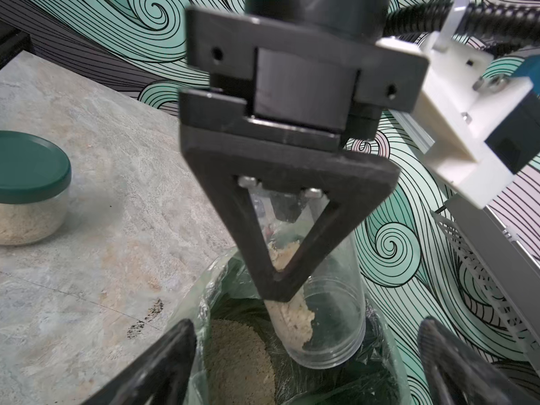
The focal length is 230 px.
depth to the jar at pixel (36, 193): 24.4 cm
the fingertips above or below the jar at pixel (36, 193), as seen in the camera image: below
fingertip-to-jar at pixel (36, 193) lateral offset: left 28.8 cm
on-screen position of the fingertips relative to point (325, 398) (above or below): above
